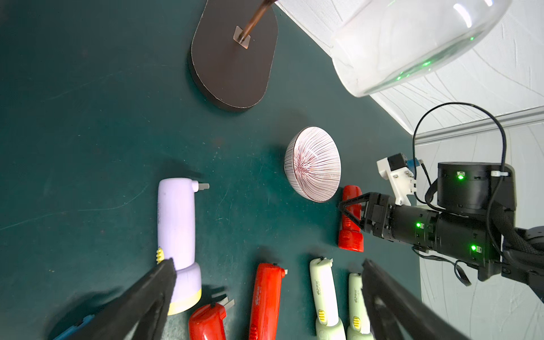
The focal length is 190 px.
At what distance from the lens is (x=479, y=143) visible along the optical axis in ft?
1.987

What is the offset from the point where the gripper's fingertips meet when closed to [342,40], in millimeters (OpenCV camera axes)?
(58, -142, 56)

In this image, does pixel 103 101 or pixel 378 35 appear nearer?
pixel 378 35

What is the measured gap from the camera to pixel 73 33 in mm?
192

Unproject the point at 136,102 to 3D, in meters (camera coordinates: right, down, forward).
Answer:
(-0.151, -0.065, 0.216)

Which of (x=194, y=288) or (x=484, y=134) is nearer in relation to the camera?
(x=194, y=288)

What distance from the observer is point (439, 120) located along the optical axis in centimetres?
63.8

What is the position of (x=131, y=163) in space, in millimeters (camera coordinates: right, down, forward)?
(-149, -1, 207)

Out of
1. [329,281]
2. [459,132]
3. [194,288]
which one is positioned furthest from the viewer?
[459,132]

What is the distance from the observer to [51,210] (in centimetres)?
16.8

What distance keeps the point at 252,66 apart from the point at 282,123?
0.329ft

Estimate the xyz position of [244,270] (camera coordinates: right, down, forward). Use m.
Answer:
(-0.034, 0.138, 0.266)

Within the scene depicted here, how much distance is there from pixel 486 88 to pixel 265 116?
60.4cm

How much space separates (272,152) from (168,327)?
0.245m

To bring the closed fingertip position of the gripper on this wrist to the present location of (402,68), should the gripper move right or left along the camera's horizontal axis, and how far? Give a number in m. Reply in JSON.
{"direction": "right", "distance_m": 0.095}

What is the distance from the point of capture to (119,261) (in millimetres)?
190

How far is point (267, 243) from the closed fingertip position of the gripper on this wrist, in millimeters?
207

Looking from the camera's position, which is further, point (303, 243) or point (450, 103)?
point (450, 103)

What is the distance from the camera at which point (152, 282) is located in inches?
3.06

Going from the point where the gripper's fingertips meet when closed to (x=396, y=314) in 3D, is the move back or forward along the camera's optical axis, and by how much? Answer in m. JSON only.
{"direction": "back", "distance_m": 0.023}

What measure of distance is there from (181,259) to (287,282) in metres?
0.185

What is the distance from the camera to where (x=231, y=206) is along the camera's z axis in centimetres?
26.6

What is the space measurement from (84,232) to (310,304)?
32.9 centimetres

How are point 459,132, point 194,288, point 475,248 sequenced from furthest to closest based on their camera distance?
point 459,132 > point 475,248 > point 194,288

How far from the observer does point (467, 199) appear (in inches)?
8.65

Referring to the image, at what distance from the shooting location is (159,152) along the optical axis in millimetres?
224

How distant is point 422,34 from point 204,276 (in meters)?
0.295
